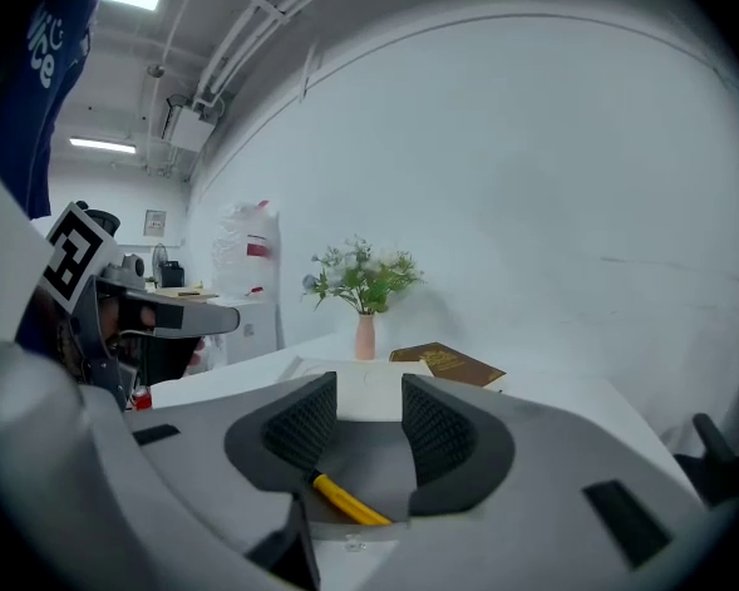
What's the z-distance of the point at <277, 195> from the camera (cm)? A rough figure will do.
Maybe 94 centimetres.
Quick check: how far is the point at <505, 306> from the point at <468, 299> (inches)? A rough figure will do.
I'd say 4 inches.
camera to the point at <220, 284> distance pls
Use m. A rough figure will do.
It's about 0.80 metres away.
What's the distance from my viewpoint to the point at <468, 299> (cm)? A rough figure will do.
Somewhere near 49 centimetres.
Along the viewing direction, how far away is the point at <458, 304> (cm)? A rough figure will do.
That's 51 centimetres.
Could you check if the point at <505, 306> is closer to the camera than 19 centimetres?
no
